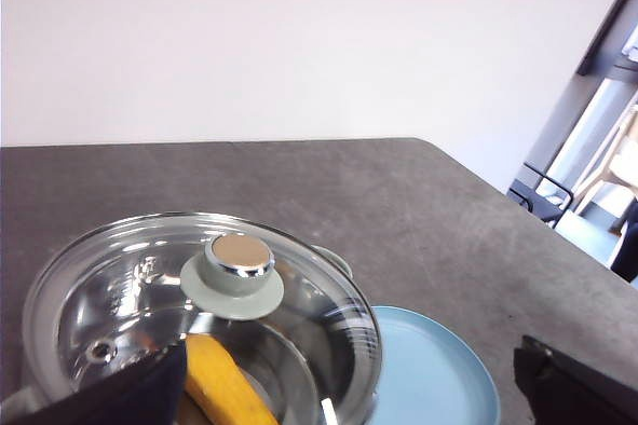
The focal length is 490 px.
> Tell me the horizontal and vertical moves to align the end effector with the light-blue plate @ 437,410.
8.9 cm right, 26.4 cm down
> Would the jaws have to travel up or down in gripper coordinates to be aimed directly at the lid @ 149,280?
down
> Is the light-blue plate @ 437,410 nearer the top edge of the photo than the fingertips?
no
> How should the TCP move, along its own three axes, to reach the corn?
6.8 cm left, 15.3 cm down, 15.7 cm forward
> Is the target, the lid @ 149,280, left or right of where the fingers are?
left
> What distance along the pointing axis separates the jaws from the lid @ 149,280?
24.6 cm
